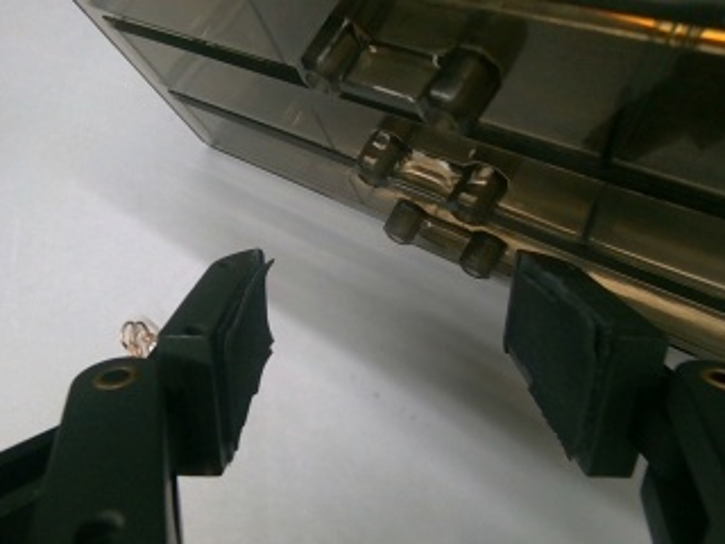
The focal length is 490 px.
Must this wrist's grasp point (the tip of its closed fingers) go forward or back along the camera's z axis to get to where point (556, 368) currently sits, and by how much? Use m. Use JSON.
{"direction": "back", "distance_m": 0.030}

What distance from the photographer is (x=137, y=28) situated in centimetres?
12.8

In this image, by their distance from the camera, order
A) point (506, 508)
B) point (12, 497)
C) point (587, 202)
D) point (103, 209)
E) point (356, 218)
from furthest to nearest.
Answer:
point (103, 209) > point (356, 218) > point (506, 508) > point (587, 202) > point (12, 497)

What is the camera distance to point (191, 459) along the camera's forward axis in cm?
7.2

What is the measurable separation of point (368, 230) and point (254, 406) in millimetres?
71

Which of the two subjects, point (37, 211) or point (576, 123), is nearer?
point (576, 123)

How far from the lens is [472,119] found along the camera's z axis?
0.078m

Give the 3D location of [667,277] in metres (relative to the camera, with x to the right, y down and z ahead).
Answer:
(0.054, 0.001, 0.089)

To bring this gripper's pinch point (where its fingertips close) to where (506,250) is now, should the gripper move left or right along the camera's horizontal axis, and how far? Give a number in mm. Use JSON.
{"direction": "right", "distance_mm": 30}

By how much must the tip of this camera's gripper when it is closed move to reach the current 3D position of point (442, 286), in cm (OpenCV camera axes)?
(2.0, -0.2, 4.5)

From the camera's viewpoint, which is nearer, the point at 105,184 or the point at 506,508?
the point at 506,508

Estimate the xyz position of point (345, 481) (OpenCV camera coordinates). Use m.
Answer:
(-0.005, 0.062, 0.144)

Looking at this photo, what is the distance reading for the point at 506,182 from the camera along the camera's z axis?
0.294 feet

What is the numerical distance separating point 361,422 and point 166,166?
0.139 metres

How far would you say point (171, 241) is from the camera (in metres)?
0.195

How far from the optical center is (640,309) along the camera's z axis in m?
0.103

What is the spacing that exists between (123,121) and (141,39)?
0.107 meters

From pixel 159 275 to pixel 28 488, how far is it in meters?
0.137

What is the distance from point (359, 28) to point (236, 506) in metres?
0.137

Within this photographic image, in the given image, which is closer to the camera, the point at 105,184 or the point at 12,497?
the point at 12,497

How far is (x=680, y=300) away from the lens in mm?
92

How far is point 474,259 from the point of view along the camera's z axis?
0.122 m

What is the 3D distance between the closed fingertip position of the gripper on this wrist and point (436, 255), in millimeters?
41

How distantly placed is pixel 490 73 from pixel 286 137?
0.276ft

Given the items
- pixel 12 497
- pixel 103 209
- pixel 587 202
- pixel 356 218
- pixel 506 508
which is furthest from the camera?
pixel 103 209

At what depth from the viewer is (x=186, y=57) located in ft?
0.416

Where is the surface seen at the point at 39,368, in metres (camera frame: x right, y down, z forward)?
(-0.128, 0.038, 0.190)
